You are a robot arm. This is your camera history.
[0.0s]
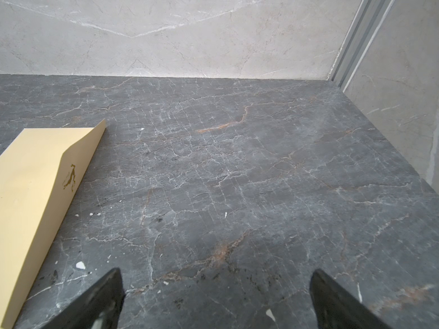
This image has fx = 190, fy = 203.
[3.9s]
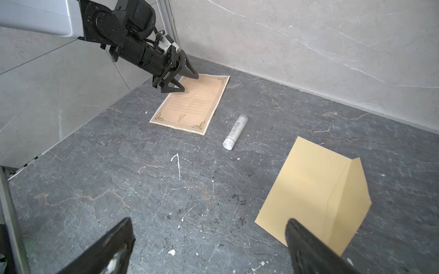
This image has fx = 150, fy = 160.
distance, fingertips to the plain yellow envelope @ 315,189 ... 30 centimetres.
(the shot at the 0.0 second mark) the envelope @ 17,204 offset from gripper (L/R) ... Left: 20 centimetres.
